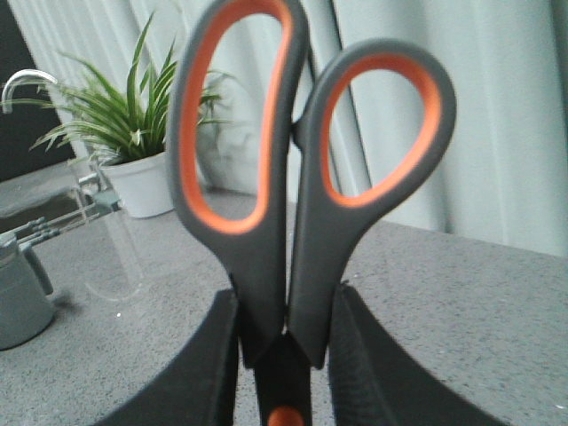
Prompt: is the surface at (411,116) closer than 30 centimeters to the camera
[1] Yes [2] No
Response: [2] No

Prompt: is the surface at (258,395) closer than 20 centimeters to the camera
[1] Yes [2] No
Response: [1] Yes

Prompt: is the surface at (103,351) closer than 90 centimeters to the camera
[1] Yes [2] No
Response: [1] Yes

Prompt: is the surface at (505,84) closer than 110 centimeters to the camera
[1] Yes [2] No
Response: [1] Yes

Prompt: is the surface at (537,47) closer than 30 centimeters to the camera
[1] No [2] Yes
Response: [1] No

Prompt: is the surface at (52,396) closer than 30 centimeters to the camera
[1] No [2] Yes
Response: [1] No

